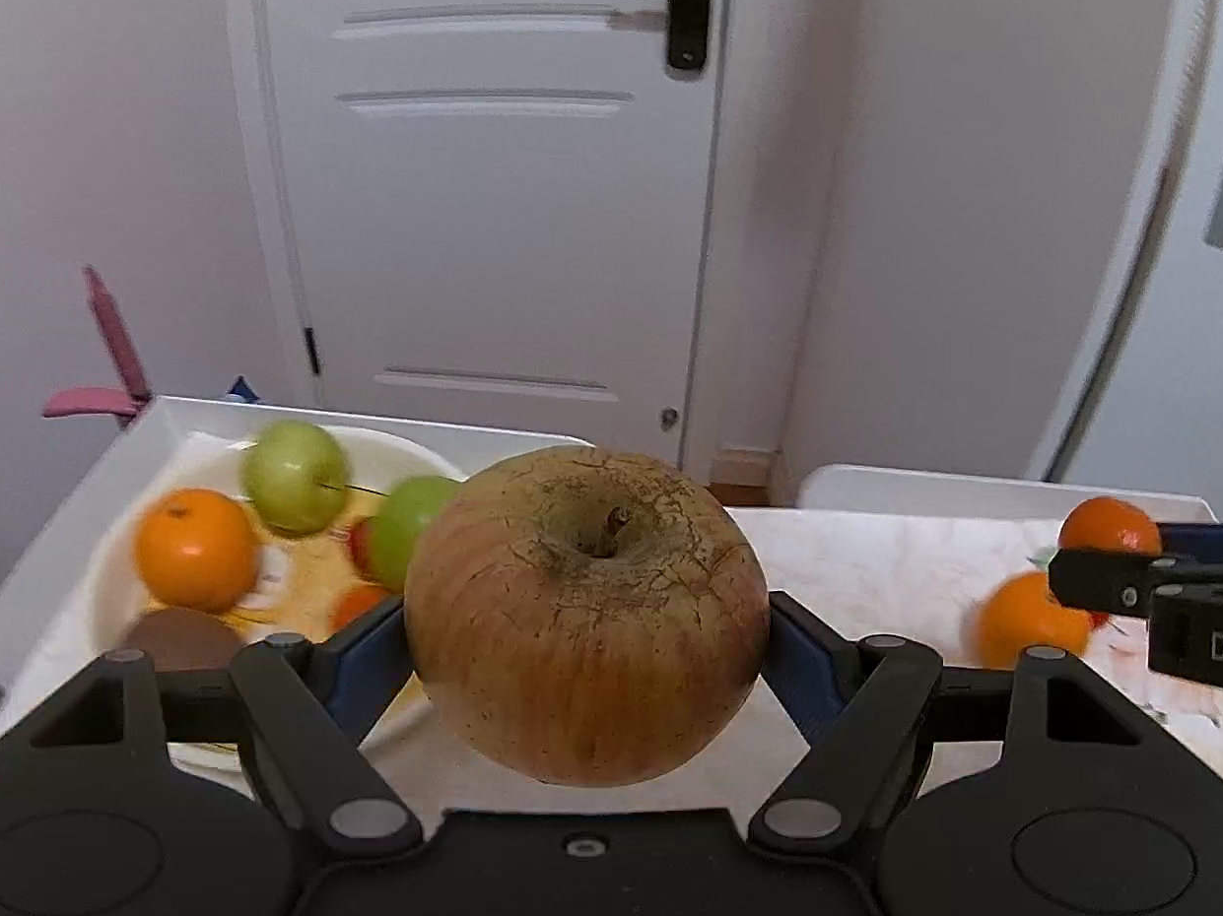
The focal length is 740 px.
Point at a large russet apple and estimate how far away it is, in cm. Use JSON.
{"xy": [586, 616], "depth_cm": 11.6}
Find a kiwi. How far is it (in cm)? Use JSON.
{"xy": [181, 640], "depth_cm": 26.0}
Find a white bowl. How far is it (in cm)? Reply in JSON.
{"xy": [103, 576], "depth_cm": 29.5}
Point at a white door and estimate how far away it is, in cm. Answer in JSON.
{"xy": [498, 103], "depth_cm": 110.8}
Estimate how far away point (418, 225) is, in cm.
126.1
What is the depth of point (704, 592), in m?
0.12
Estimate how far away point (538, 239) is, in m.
1.25
